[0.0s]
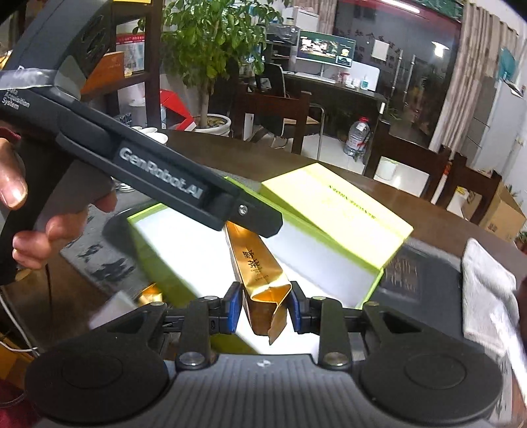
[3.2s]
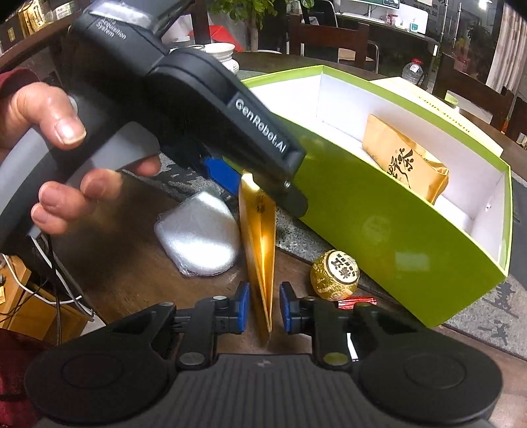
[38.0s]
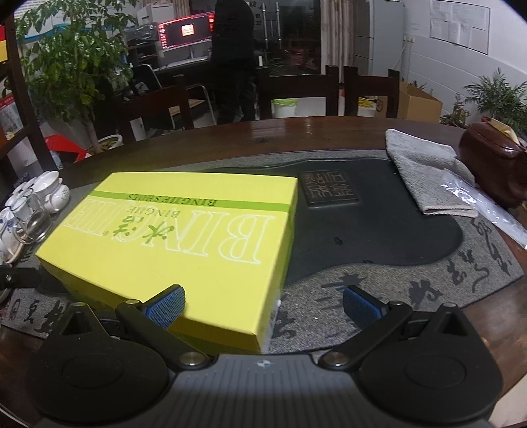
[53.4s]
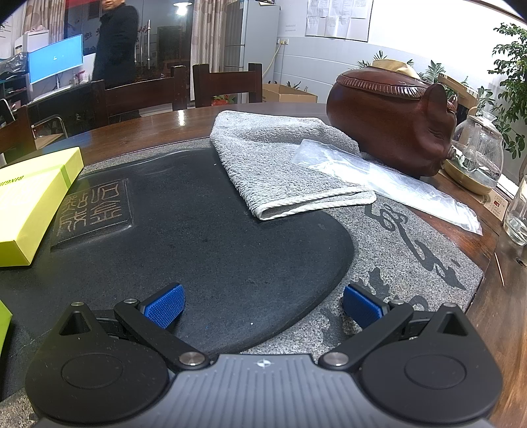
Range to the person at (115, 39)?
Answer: 120.6 centimeters.
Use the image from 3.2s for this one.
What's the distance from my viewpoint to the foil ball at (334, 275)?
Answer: 17.0 centimeters.
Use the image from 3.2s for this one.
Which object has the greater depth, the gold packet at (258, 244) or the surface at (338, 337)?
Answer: The gold packet at (258, 244).
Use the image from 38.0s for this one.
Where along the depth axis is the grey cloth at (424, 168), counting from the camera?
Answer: 43.7 centimeters.
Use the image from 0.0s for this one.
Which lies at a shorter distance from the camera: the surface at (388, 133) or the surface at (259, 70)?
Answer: The surface at (388, 133).
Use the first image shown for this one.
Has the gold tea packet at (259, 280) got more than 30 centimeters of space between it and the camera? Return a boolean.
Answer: False
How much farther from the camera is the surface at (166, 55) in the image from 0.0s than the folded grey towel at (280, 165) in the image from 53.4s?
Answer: 90.6 centimeters.
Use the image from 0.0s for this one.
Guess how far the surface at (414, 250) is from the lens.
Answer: 45.7 centimeters.
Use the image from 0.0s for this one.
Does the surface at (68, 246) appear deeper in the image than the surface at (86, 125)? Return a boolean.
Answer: True
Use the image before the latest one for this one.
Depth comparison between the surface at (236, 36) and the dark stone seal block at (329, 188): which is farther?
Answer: The surface at (236, 36).
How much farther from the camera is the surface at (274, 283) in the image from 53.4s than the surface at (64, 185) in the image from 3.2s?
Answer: 7.5 centimeters.
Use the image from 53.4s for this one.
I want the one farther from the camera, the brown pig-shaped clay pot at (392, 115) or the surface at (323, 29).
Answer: The surface at (323, 29).
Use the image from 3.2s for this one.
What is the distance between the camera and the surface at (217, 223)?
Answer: 20.1 centimeters.
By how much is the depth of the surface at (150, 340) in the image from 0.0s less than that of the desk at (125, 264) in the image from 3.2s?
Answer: 15.3 centimeters.
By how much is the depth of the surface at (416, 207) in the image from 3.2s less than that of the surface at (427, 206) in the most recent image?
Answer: 13.0 centimeters.
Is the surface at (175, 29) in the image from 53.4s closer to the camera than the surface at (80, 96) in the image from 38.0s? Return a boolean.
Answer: False
